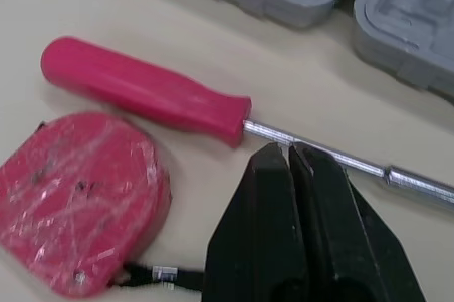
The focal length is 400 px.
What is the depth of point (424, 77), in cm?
16.0
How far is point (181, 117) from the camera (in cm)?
14.7
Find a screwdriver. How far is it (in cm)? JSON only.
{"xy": [147, 90], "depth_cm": 14.6}
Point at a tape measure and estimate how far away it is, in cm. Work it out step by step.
Position in the image: (71, 197)
Opposite edges: (18, 260), (140, 131)
Size in the image = √((140 − 18)² + (260 − 131)²) = 178 px
Physical size ≈ 5.6 cm
Depth = focal length × physical size ÷ size in the image = 400 × 5.6 ÷ 178 = 12.6 cm
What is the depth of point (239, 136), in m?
0.149
